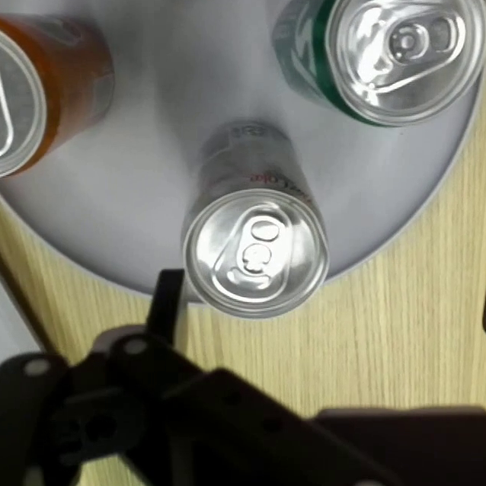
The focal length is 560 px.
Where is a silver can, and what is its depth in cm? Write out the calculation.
Pixel: (255, 244)
Edge pixels: (184, 237), (315, 204)
Apparent span = √((315 - 184)² + (237 - 204)²) = 135 px
Real span ≈ 4.9 cm
Distance from the camera = focal length × real span / apparent span = 560 × 4.9 / 135 = 20.3 cm
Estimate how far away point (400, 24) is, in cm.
17.9
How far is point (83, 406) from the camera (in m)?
0.102
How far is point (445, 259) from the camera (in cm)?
32.4
